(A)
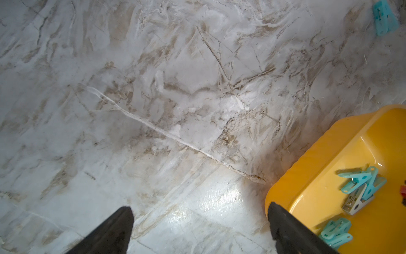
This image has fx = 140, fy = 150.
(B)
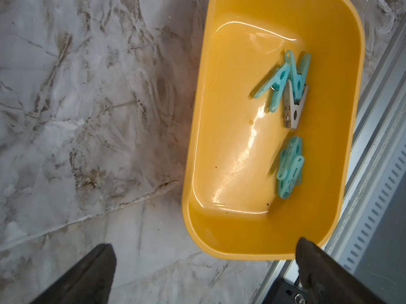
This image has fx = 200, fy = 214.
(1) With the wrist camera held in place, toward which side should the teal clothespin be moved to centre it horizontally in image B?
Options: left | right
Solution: left
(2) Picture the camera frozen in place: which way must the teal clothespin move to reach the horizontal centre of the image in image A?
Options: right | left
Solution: left
